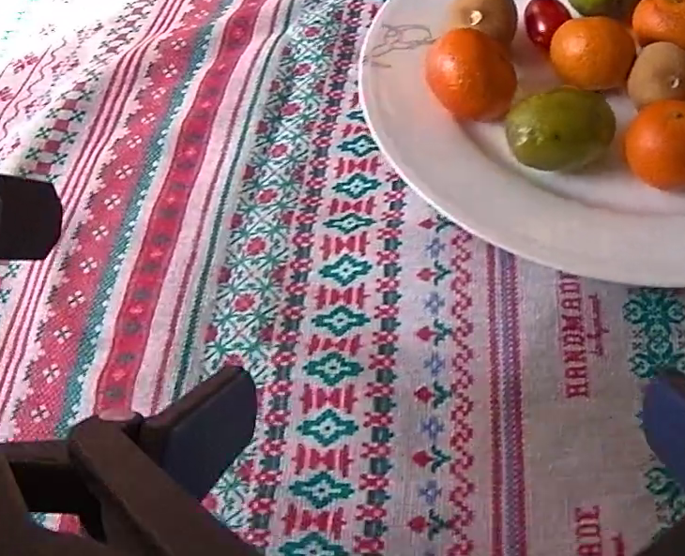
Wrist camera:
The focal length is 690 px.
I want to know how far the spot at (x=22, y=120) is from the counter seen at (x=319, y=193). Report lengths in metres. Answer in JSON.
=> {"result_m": 0.160}
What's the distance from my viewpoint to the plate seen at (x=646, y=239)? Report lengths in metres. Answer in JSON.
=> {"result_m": 0.195}
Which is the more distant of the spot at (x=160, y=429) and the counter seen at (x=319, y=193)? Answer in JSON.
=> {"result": "counter seen at (x=319, y=193)"}
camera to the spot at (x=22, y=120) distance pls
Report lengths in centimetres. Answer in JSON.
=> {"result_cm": 30.0}
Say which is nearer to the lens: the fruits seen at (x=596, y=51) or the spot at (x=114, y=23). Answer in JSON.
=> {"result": "fruits seen at (x=596, y=51)"}
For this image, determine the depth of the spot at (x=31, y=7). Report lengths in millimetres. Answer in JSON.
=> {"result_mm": 363}
